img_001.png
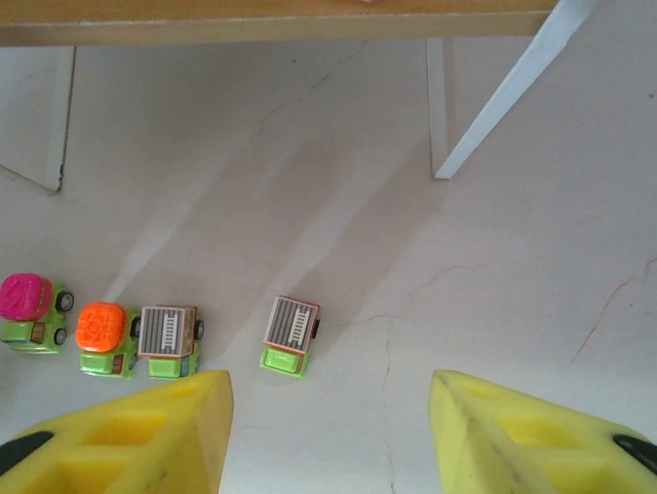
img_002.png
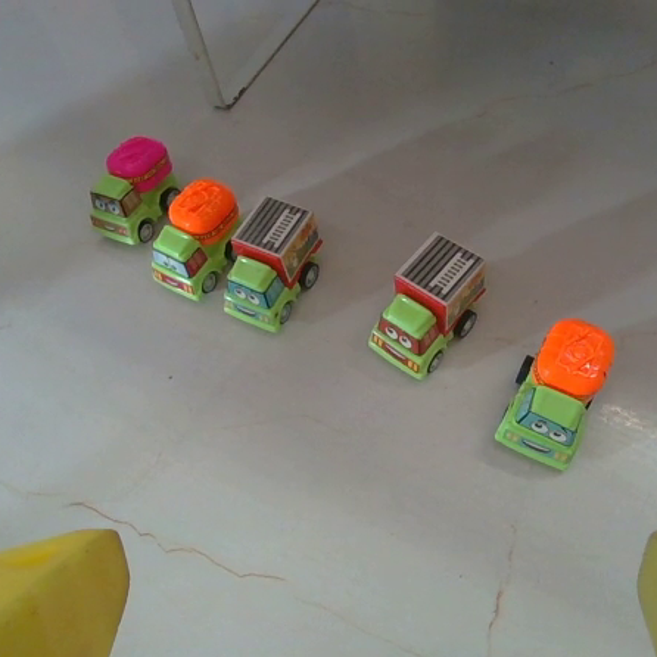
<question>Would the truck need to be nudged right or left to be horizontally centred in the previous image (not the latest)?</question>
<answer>right</answer>
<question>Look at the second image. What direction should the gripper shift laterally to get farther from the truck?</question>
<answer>left</answer>
